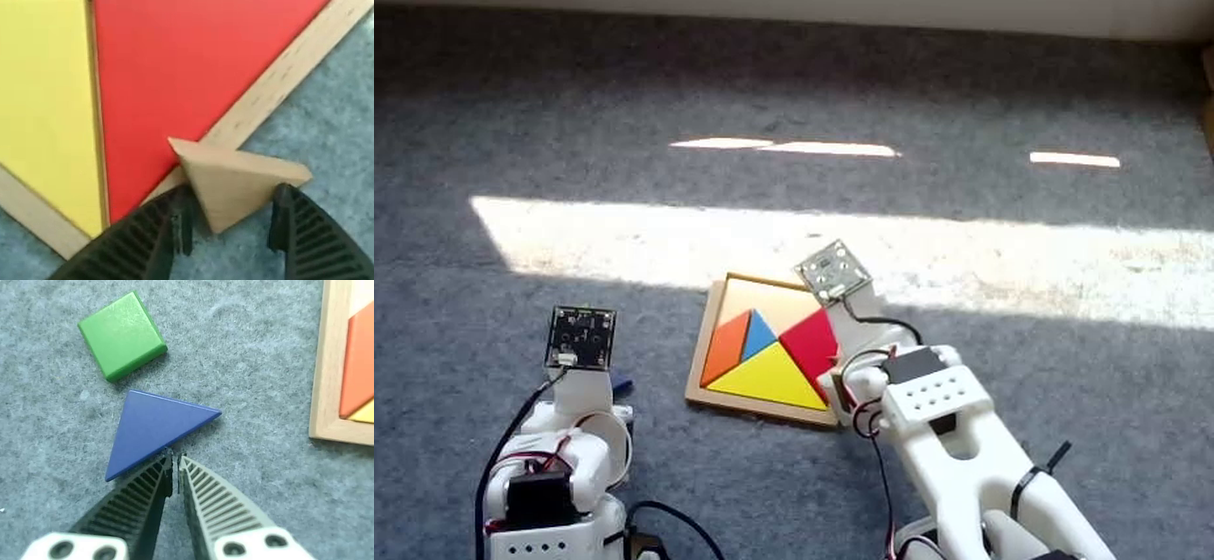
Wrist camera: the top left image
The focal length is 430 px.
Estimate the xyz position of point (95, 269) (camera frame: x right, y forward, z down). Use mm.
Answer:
(-19, 93, 27)

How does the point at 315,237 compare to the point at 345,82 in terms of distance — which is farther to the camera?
the point at 345,82

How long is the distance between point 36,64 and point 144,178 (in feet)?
0.14

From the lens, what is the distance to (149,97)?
0.394 ft

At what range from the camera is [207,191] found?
11.4 cm

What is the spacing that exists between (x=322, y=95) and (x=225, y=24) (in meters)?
0.04

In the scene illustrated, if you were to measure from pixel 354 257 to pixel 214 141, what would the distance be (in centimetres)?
4.8

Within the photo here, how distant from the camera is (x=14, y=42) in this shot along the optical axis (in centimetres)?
11.7

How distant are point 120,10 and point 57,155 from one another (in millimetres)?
44

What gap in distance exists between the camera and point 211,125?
12.1cm

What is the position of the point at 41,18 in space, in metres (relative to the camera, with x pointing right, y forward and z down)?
(-0.039, 0.116, -0.032)

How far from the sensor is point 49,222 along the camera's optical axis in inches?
4.96

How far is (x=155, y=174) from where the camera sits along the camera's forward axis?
12.4cm

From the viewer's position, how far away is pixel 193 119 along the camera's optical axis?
12.1 cm

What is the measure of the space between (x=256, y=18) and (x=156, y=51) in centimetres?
2.9

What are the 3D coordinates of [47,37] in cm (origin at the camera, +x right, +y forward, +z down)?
(-3.7, 11.6, -2.8)

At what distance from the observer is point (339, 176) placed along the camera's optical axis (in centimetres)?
12.8

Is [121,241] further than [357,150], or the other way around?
[357,150]

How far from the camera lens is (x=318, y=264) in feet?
0.30
